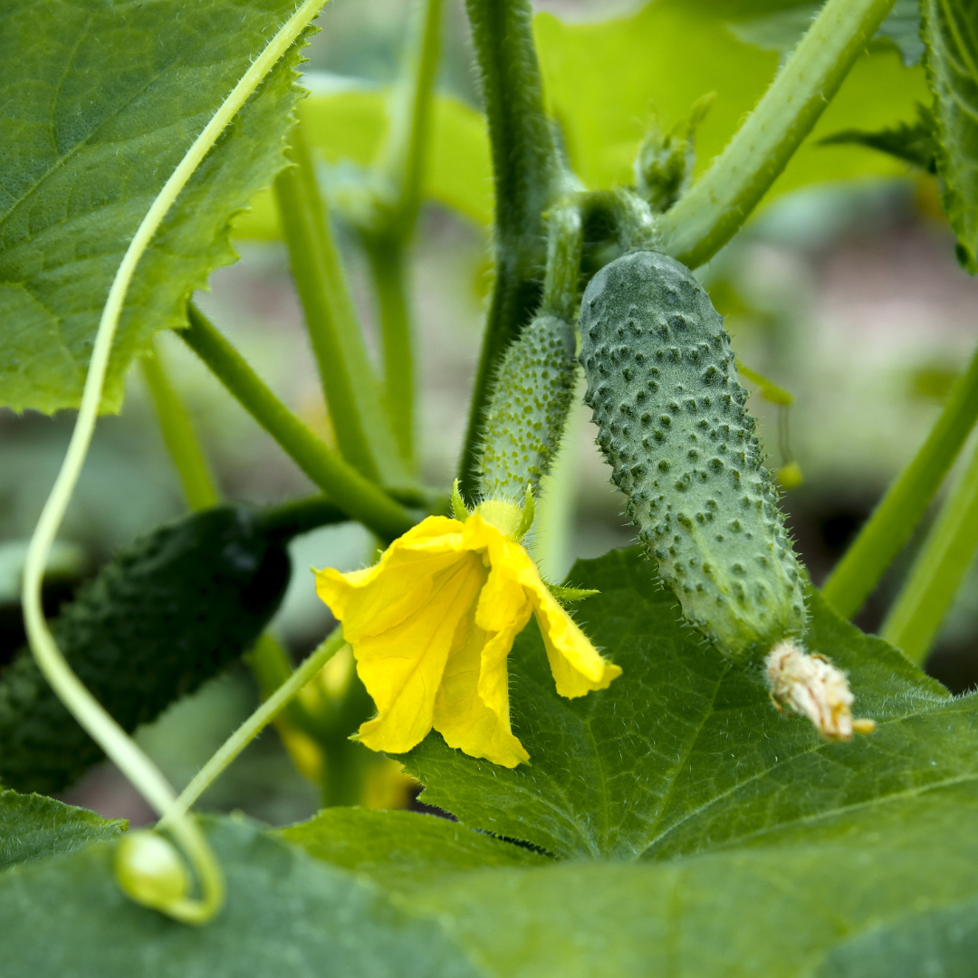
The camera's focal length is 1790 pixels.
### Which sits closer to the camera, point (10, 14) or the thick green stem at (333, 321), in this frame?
point (10, 14)

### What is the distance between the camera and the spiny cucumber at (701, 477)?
~29.0 cm

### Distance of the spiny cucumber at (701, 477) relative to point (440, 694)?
~5.7 cm

